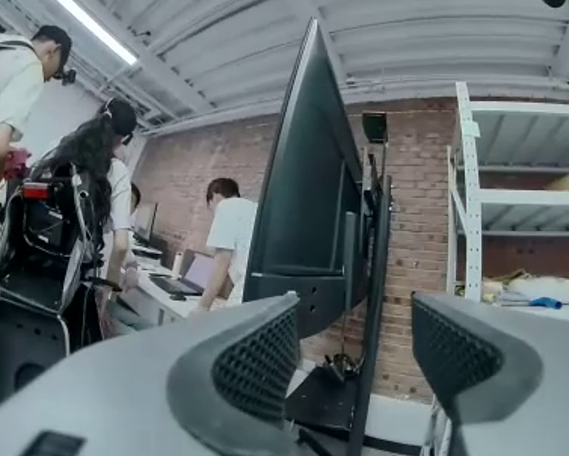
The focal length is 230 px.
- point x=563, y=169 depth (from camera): 2.3 ft.
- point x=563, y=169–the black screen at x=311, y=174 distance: 5.5 ft.
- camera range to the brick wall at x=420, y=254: 4.0 ft.
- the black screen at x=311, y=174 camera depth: 1.5 ft.
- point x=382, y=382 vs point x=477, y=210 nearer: Point x=477, y=210.
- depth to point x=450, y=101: 4.1 ft.
